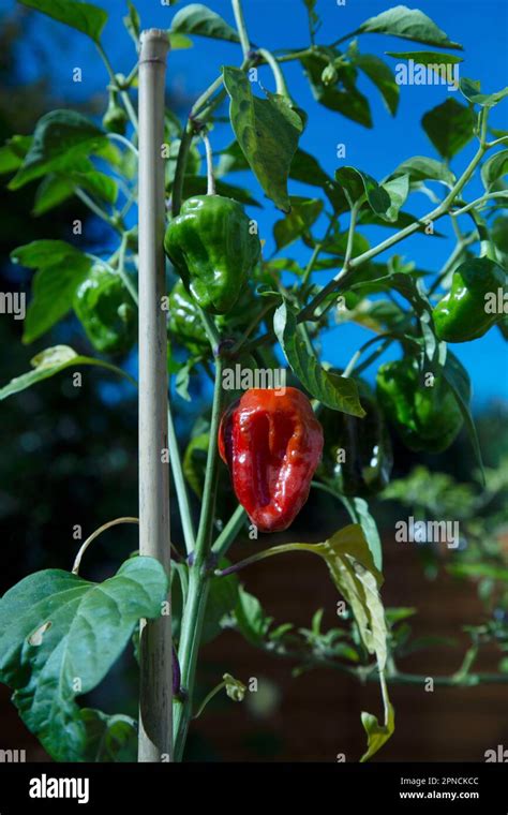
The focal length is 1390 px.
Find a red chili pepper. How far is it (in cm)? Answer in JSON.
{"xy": [271, 454], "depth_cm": 54.1}
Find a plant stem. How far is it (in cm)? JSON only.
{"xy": [199, 578], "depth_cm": 54.7}
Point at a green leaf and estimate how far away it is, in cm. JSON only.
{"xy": [264, 134], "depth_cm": 50.9}
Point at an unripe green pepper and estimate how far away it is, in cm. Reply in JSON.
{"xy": [212, 250], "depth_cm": 52.7}
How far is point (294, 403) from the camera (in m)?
0.543
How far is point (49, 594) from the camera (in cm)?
51.2
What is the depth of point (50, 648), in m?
0.488
